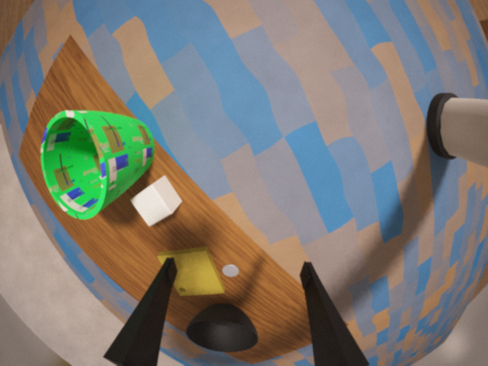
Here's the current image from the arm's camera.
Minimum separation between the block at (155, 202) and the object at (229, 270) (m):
0.097m
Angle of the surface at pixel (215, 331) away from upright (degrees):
31 degrees
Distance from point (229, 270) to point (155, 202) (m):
0.127m
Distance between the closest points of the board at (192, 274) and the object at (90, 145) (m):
0.100m
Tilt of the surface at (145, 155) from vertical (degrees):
8 degrees
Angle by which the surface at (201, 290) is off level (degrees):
0 degrees
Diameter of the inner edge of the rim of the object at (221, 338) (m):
0.103m
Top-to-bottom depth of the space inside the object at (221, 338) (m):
0.043m
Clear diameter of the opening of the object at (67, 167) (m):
0.074m
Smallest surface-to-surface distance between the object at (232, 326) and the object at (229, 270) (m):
0.052m
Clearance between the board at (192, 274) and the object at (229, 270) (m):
0.007m
